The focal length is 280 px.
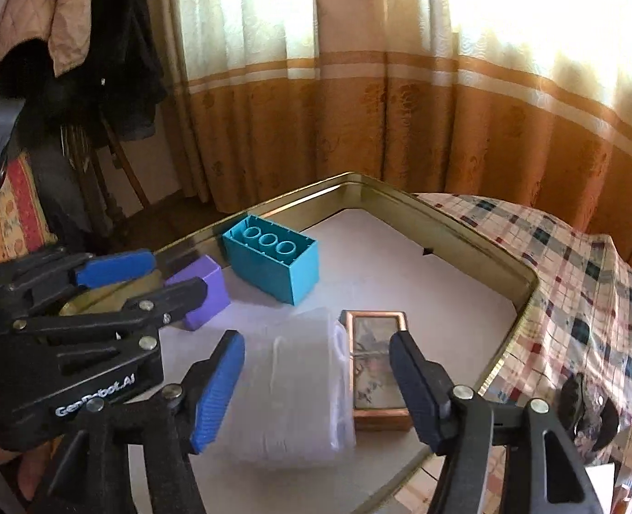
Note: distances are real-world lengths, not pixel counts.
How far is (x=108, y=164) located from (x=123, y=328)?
1.484m

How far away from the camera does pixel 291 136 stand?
2.740 ft

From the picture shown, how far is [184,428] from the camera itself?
60 millimetres

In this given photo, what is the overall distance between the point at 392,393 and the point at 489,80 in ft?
1.954

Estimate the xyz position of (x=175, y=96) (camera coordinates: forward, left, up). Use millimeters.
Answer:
(1122, 708, 809)

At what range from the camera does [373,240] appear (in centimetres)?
24.6

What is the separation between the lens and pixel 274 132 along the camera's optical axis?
89.5cm

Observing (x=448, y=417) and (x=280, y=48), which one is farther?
(x=280, y=48)

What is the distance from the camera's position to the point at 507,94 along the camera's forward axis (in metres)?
0.403

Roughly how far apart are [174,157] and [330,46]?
1292 millimetres

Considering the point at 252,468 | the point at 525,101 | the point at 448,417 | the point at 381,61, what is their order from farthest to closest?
the point at 381,61 → the point at 525,101 → the point at 252,468 → the point at 448,417

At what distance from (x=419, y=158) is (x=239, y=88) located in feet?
2.291

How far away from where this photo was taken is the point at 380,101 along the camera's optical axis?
586 mm

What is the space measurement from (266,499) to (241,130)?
1094 millimetres

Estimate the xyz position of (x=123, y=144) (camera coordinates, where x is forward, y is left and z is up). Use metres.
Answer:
(1.172, 1.040, 0.615)

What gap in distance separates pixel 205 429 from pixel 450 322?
0.166 metres

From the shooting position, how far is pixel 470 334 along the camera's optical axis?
16.5 centimetres

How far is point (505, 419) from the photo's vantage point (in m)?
0.061

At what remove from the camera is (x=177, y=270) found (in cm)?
19.2

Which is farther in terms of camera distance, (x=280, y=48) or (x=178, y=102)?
(x=178, y=102)

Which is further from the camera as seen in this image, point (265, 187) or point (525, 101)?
point (265, 187)

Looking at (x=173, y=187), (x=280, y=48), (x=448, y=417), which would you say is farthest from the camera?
(x=173, y=187)

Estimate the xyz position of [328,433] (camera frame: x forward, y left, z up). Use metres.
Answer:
(0.094, -0.005, -0.068)
